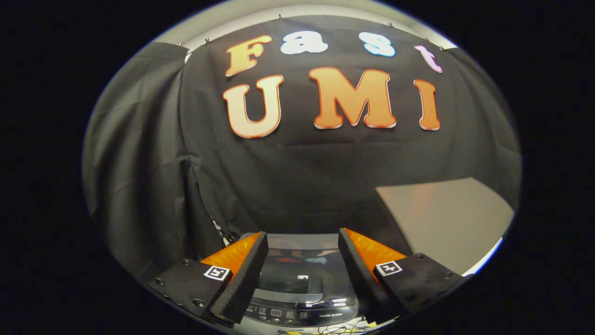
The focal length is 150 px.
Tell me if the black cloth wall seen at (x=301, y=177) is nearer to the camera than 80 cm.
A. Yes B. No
A
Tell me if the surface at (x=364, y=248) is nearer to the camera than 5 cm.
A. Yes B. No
B
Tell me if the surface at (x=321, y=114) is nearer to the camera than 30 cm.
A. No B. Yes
A
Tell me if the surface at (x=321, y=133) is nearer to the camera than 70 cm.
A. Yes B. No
A
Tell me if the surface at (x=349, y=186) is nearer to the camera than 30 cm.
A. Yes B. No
B
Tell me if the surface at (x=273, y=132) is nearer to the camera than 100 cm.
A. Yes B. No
A
